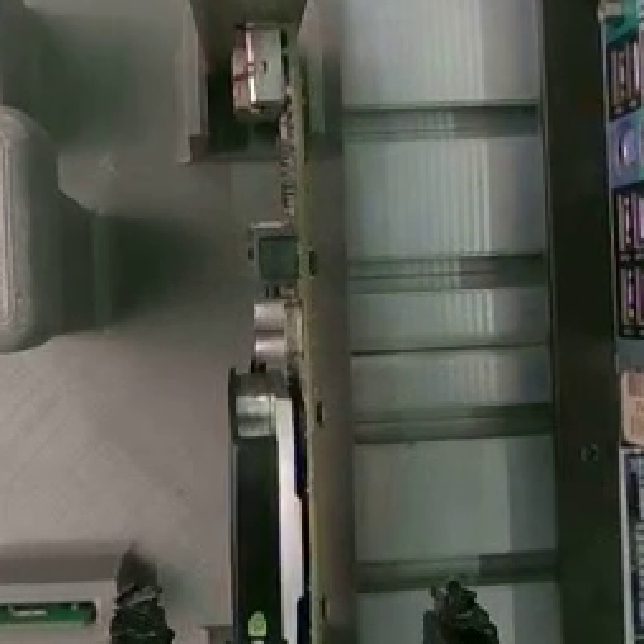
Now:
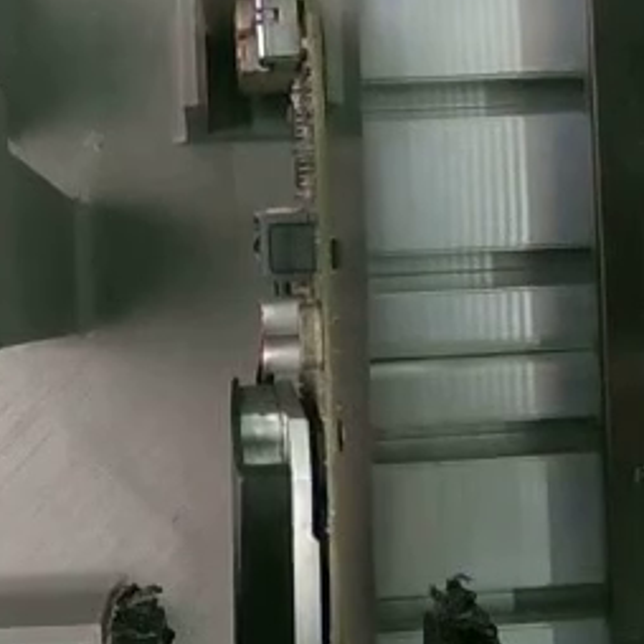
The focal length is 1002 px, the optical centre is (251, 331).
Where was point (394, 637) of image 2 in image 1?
[374, 598]
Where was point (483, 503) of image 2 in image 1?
[450, 479]
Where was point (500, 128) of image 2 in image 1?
[466, 148]
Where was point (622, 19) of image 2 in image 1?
[569, 55]
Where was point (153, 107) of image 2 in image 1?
[160, 132]
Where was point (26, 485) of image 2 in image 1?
[49, 462]
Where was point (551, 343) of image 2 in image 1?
[509, 338]
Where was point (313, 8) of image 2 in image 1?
[295, 60]
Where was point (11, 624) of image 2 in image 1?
[38, 581]
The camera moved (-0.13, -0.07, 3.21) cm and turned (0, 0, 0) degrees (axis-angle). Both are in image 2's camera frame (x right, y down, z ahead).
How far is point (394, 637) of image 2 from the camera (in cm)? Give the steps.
In image 1: (374, 598)
Lens distortion: small
Without the rotation = (374, 598) rotated by (0, 0, 0) degrees = (374, 598)
Disparity in y = 598 - 637 = -39 px
Pixels from centre = 598 - 331 = 267 px
Depth = (focal length * move down - pixels from centre * move ahead) / disparity = (1002 * (-0.07) - 267 * 3.21) / (-39) = (-70.14 - 857.07) / (-39) = -927.21 / (-39) = 23.8 cm
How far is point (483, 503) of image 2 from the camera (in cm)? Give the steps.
In image 1: (450, 479)
Lens distortion: small
Without the rotation = (450, 479) rotated by (0, 0, 0) degrees = (450, 479)
Disparity in x = 450 - 483 = -33 px
Pixels from centre = 450 - 251 = 199 px
Depth = (focal length * move right - pixels from centre * move ahead) / disparity = (1002 * (-0.13) - 199 * 3.21) / (-33) = (-130.26 - 638.79) / (-33) = -769.05 / (-33) = 23.3 cm
